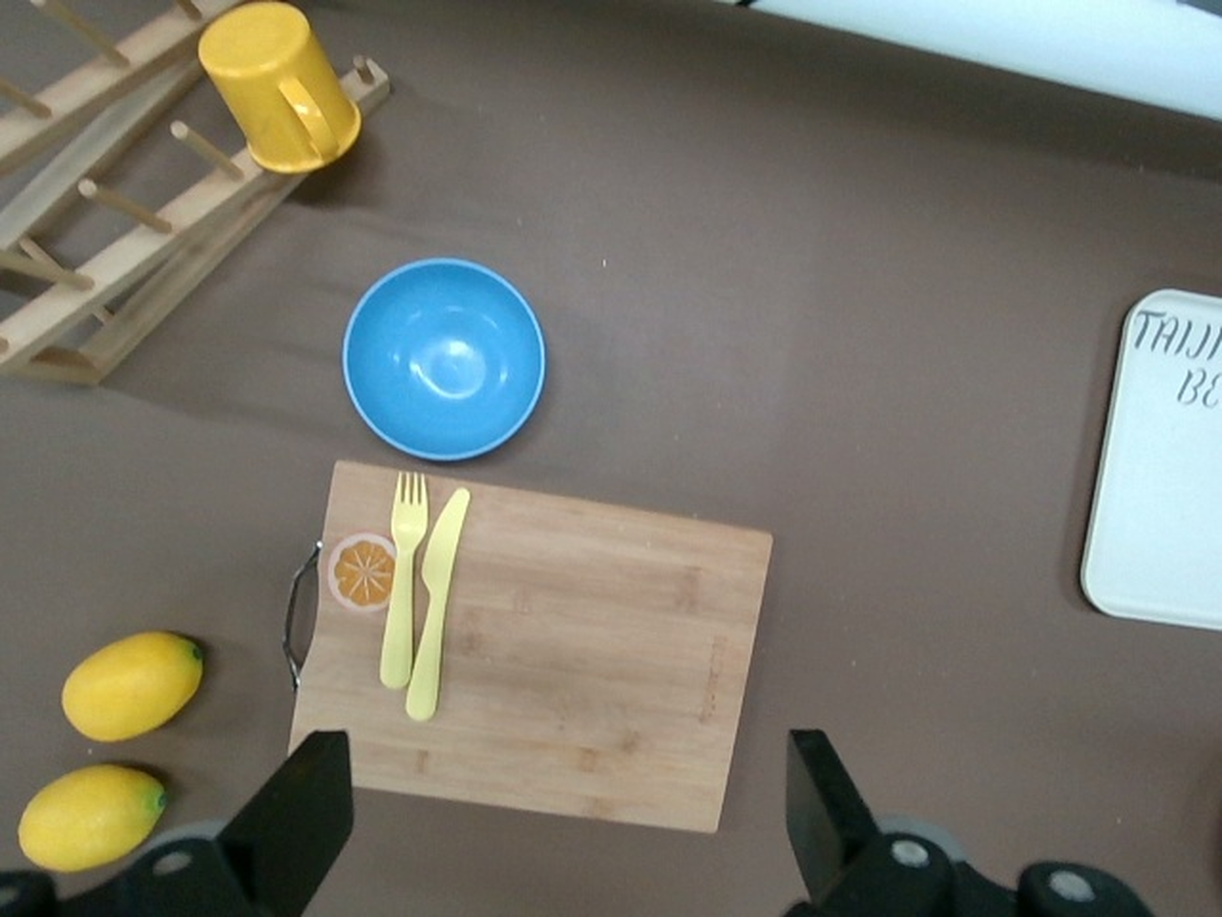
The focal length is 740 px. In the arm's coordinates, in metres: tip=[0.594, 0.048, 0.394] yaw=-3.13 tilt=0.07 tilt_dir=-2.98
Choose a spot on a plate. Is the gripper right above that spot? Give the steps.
Plate: at (443, 342)
Spot straight below the gripper: (566, 511)
Gap right in the image ≈ -0.086 m
Gap up in the image ≈ 0.123 m
Image right, in the arm's axes = (cos(yaw), sin(yaw)) = (cos(-3.13), sin(-3.13)) = (-1.000, -0.012)
Image up, in the arm's axes = (-sin(yaw), cos(yaw)) = (0.012, -1.000)
Move = gap right × image right + gap up × image up = -0.086 × (-1.000, -0.012) + 0.123 × (0.012, -1.000) = (0.087, -0.122) m
Target = tip + move = (0.594, 0.048) + (0.087, -0.122) = (0.681, -0.074) m
Distance to move = √(0.087² + (-0.122)²) = 0.150 m
Lined up (within 0.02 m)? 0.150 ≥ 0.02, so no
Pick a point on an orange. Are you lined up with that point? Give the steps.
Orange: at (363, 558)
Spot straight below the gripper: (566, 511)
Gap right in the image ≈ -0.147 m
Gap up in the image ≈ -0.030 m
Image right, in the arm's axes = (cos(yaw), sin(yaw)) = (cos(-3.13), sin(-3.13)) = (-1.000, -0.012)
Image up, in the arm's axes = (-sin(yaw), cos(yaw)) = (0.012, -1.000)
Move = gap right × image right + gap up × image up = -0.147 × (-1.000, -0.012) + (-0.030) × (0.012, -1.000) = (0.147, 0.032) m
Target = tip + move = (0.594, 0.048) + (0.147, 0.032) = (0.741, 0.080) m
Distance to move = √(0.147² + 0.032²) = 0.150 m
Lined up (within 0.02 m)? 0.150 ≥ 0.02, so no
